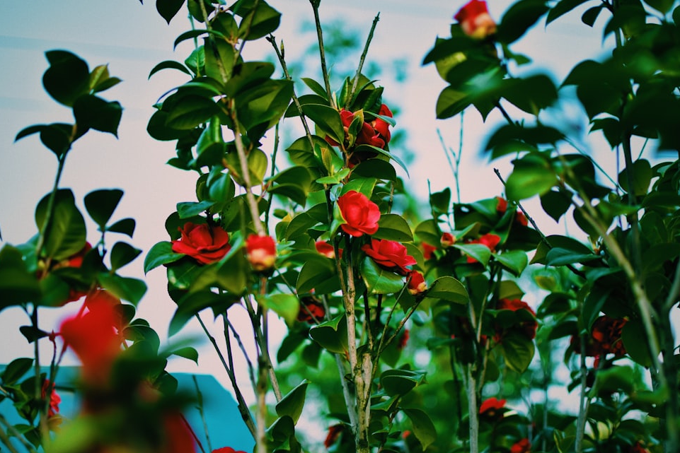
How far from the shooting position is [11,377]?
3.49ft

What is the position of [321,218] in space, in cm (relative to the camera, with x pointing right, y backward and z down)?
(-3, -98, -1)

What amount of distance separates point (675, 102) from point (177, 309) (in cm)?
55

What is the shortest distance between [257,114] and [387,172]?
0.92ft

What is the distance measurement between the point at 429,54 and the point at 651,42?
0.25 m

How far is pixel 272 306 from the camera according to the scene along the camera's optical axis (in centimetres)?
64

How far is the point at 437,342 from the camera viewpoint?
1383 millimetres

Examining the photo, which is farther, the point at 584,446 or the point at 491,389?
the point at 491,389

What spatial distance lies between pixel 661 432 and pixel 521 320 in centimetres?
34

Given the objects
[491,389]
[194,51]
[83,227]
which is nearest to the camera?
[83,227]

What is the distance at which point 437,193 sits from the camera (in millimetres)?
1409

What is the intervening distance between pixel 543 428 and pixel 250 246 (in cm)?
109

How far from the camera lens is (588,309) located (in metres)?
0.87

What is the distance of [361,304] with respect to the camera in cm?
144

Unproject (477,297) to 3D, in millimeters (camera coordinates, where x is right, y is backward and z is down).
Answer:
(313, -1366, 161)

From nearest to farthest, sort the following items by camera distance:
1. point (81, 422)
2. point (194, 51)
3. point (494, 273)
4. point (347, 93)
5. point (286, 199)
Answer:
point (81, 422) < point (194, 51) < point (347, 93) < point (494, 273) < point (286, 199)

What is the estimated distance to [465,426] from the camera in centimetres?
141

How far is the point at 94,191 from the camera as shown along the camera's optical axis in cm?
73

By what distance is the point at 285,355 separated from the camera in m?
1.45

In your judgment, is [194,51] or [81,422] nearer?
[81,422]

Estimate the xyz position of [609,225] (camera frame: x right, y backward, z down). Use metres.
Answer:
(0.34, -0.76, 0.00)

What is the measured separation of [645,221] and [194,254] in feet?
2.36
